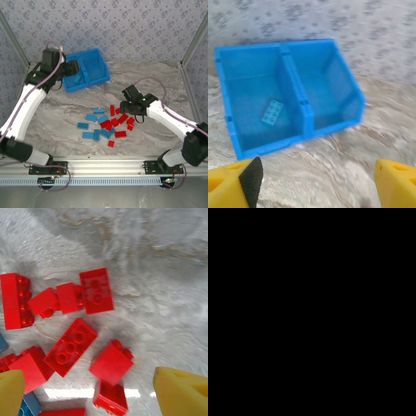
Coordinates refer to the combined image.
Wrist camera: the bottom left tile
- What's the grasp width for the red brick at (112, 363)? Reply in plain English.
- Approximately 1.8 inches.
